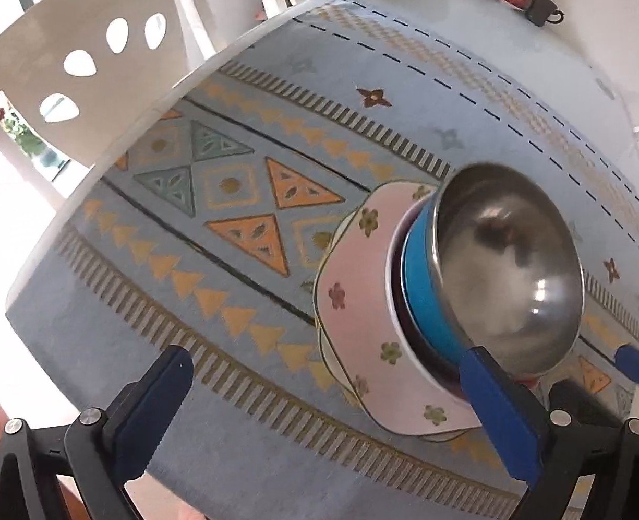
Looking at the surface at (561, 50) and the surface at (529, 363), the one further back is the surface at (561, 50).
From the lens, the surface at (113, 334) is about 21.9cm away.
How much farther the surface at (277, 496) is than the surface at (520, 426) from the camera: 13.0cm.
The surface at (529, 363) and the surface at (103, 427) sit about 18.3cm from each other.
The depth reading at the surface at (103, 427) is 6.1cm.
